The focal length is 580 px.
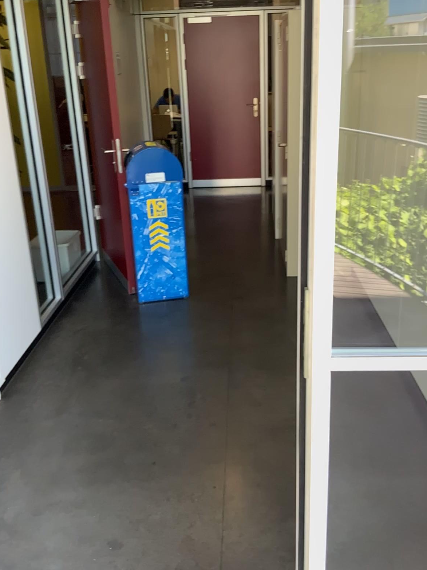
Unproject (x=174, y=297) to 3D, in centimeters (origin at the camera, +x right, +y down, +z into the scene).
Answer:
(-27, 9, 415)

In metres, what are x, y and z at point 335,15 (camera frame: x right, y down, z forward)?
(0.22, -0.49, 1.04)

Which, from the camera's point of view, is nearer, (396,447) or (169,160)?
(396,447)

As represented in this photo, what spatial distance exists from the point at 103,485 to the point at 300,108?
70.1 inches

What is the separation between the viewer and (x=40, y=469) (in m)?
2.49

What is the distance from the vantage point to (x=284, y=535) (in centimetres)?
211

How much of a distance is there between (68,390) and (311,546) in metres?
1.87

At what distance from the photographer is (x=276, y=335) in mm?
3549

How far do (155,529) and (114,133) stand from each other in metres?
2.63

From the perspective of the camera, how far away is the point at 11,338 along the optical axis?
3.14m

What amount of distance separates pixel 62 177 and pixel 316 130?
3949 millimetres

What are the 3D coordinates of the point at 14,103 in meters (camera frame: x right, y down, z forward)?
(-1.11, -1.01, 3.23)

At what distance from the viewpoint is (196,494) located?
2313mm

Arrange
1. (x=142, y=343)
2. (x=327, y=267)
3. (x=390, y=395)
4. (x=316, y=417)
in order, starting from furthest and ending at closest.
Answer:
(x=142, y=343) > (x=390, y=395) > (x=316, y=417) > (x=327, y=267)

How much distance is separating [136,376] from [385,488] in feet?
4.80

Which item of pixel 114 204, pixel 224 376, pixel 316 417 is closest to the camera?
pixel 316 417

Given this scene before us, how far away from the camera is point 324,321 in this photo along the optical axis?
1.28 meters

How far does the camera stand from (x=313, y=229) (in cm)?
119

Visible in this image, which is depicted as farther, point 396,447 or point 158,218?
point 158,218

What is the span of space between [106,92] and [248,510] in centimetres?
273

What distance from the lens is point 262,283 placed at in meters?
4.35

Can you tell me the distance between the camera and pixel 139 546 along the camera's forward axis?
2085 millimetres

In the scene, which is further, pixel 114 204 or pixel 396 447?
pixel 114 204
